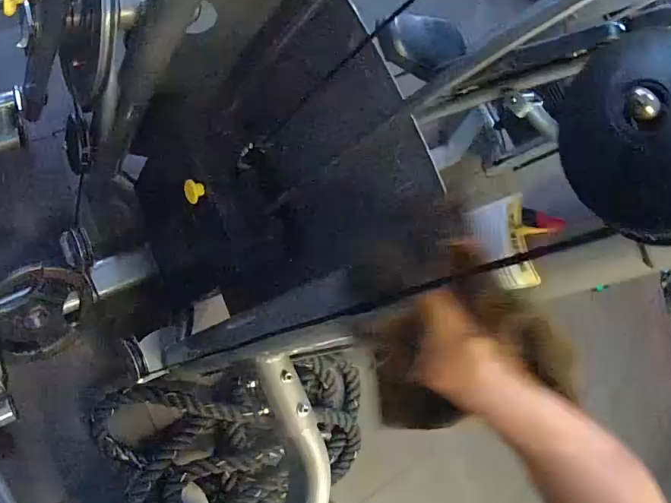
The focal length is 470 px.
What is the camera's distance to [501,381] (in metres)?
0.327

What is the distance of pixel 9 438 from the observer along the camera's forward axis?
2.976ft

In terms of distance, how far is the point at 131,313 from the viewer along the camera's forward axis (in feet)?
3.672

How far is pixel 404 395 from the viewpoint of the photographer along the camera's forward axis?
427mm

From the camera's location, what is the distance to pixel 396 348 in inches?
14.39

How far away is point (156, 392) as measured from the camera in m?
1.118

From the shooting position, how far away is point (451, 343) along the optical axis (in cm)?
34.1

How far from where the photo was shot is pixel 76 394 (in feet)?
3.423
